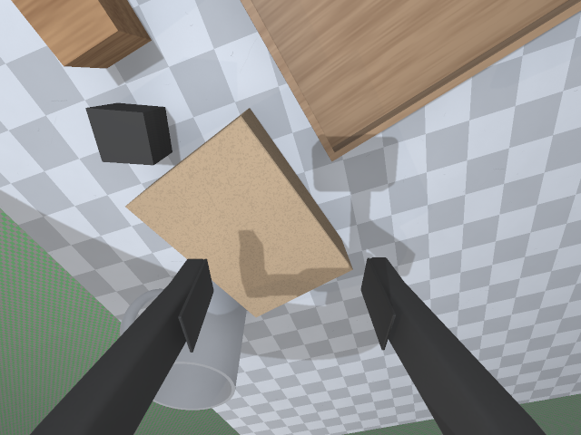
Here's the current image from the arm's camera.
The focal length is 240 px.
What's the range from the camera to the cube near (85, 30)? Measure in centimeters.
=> About 13.4 cm
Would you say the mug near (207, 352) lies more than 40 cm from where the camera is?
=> No
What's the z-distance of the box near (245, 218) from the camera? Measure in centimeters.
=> About 18.8 cm
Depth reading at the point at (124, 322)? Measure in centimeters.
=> About 21.4 cm
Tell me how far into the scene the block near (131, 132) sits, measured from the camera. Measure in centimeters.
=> About 16.6 cm
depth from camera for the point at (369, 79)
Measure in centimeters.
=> About 18.4 cm
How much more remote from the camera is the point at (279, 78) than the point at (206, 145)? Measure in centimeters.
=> About 2.5 cm
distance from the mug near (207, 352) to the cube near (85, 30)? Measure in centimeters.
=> About 23.3 cm
